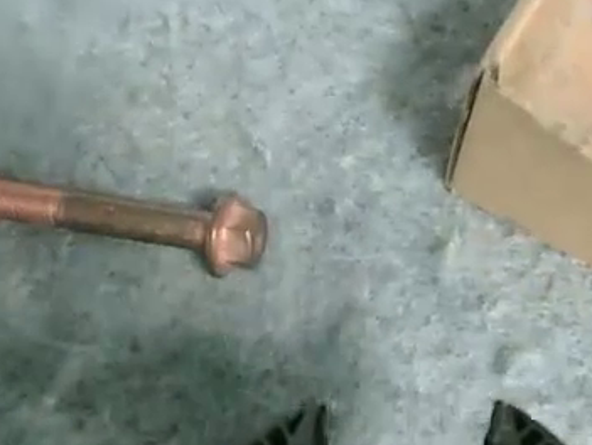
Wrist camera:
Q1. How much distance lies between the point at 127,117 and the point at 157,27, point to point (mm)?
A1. 29

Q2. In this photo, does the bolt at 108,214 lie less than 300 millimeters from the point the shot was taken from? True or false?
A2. True.

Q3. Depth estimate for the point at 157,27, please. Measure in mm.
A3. 215

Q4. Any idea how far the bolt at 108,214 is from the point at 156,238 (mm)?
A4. 12

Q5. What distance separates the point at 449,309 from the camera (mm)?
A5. 177

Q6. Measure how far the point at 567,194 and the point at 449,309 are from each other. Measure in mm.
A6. 38

